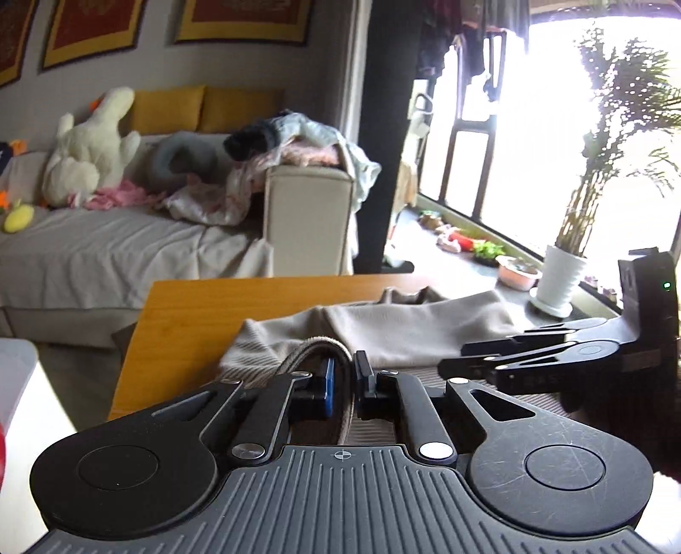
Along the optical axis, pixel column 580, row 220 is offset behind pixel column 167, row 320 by 1.13 metres.
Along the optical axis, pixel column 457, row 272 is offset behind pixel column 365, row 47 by 1.13 metres.
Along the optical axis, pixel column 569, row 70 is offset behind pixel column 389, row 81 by 0.37 metres.
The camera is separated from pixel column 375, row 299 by 0.49 metres.
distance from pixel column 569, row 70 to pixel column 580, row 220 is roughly 1.33 metres
